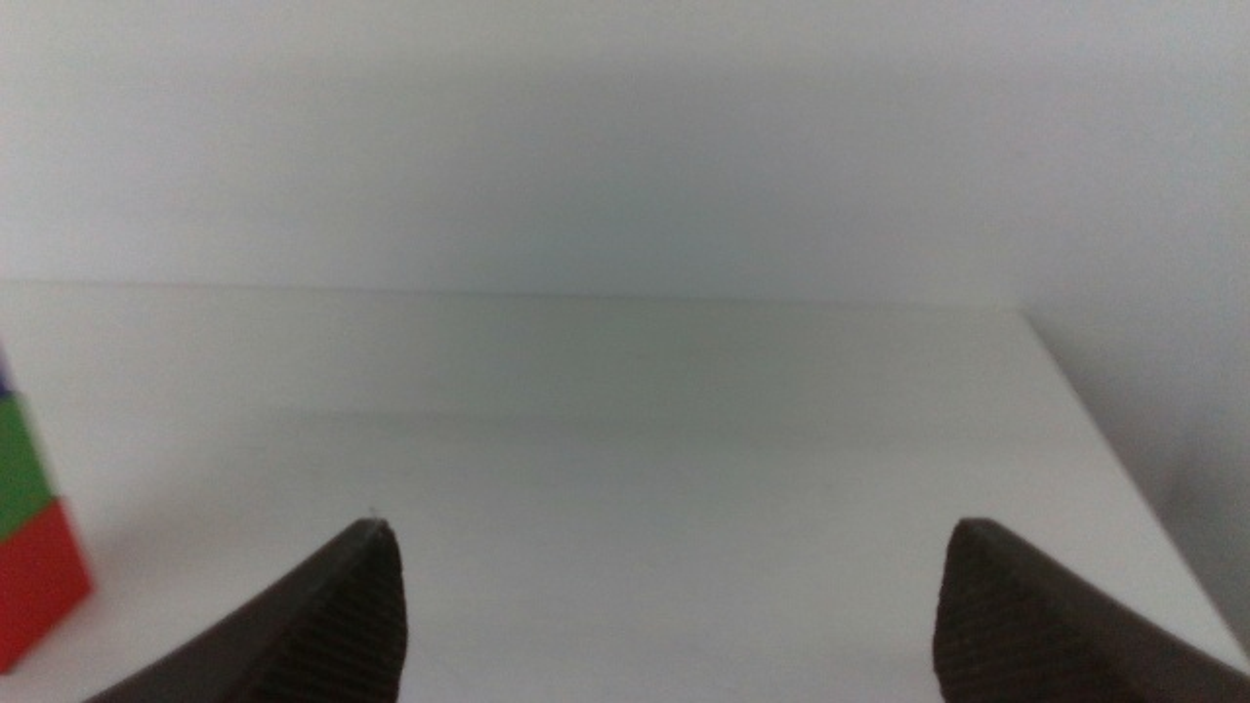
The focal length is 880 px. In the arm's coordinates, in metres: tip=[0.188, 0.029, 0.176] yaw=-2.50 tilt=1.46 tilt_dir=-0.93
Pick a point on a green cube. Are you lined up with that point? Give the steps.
Green cube: at (24, 481)
Spot straight below the gripper: below the picture
Gap right in the picture ~ -0.244 m
Gap up in the picture ~ 0.196 m
Picture right, in the arm's axes = (cos(yaw), sin(yaw)) = (cos(-2.50), sin(-2.50)) = (-0.801, -0.598)
Picture up, in the arm's axes = (-sin(yaw), cos(yaw)) = (0.598, -0.801)
Move = gap right * picture right + gap up * picture up = -0.244 * (-0.801, -0.598) + 0.196 * (0.598, -0.801) = (0.313, -0.011) m
Target = tip + move = (0.188, 0.029) + (0.313, -0.011) = (0.501, 0.018) m
Length of the move = sqrt(0.313**2 + (-0.011)**2) = 0.313 m
Lined up (within 0.02 m)? 0.313 >= 0.02, so no
